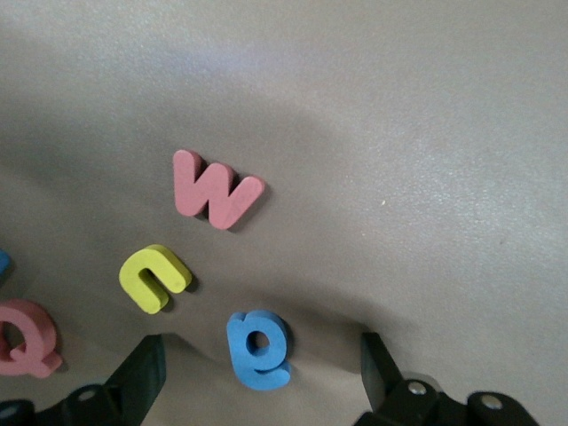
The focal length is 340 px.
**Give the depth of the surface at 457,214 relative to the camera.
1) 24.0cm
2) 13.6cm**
2)

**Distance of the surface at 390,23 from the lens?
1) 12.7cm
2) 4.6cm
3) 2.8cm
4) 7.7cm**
1)

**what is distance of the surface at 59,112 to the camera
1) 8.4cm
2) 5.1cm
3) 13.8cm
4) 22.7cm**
3)

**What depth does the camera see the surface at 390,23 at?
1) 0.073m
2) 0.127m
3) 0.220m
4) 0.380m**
2)

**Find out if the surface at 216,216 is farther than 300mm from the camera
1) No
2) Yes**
1)

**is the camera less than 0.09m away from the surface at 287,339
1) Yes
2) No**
2)

